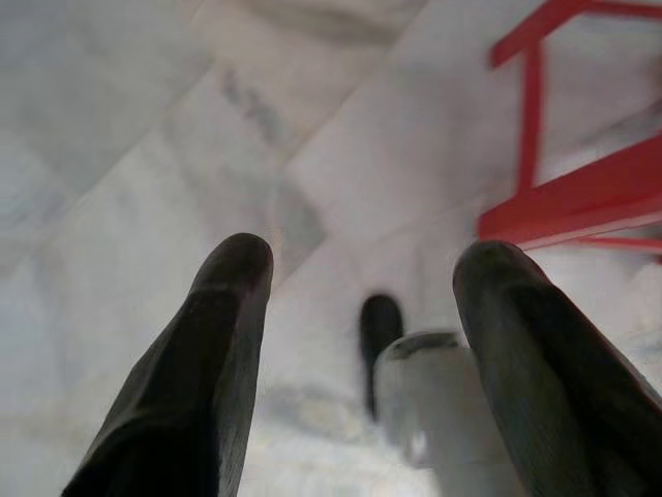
(1) Less than 400mm from the camera: is that where the spot at (204, 106) is? (Y/N)
Solution: N
(2) Could you tell me how far apart the spot at (204, 106) and the spot at (282, 167) really are? A rough figure will do.
Solution: 168mm
(3) Which one's nearer, the spot at (374, 339) or the spot at (119, 48)?
Solution: the spot at (374, 339)
(4) How far is the spot at (86, 210) from where the picture was taken? A rough figure will do.
Solution: 689mm
(5) Work out how far the spot at (493, 229) is from the camera's viewpoint. A rough figure will do.
Solution: 622mm
